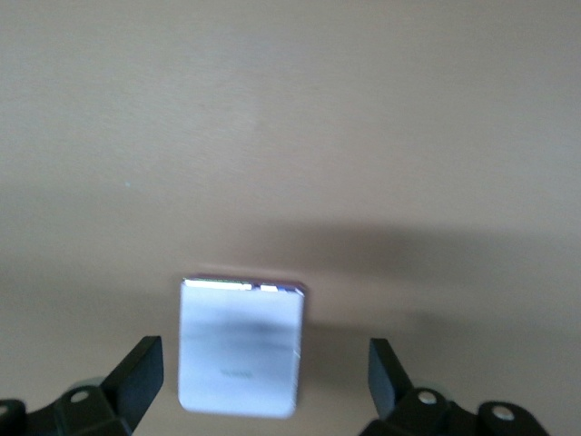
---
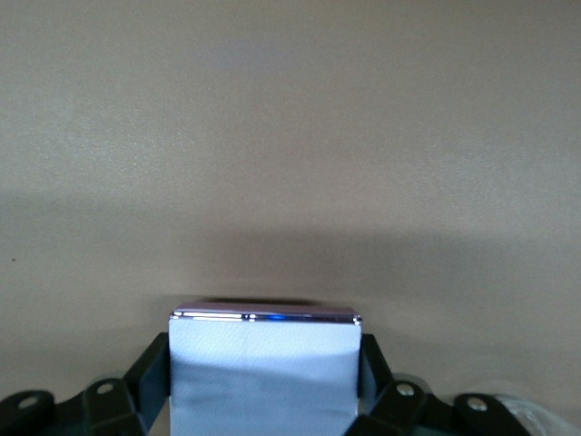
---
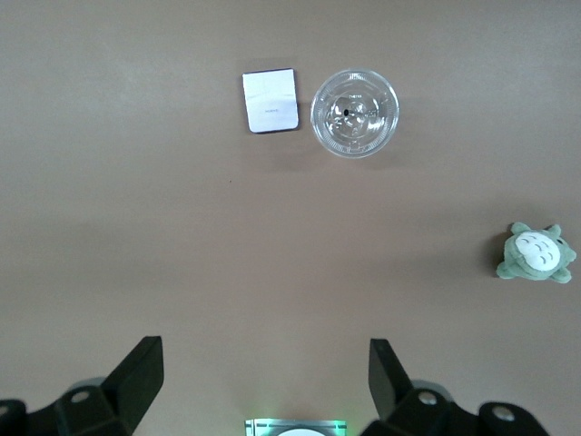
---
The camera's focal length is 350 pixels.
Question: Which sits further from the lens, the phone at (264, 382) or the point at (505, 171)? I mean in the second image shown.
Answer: I'd go with the point at (505, 171).

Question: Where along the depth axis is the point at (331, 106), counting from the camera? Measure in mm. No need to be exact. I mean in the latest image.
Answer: Looks like 397 millimetres.

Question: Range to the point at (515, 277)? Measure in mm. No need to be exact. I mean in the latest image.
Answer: The depth is 558 millimetres.

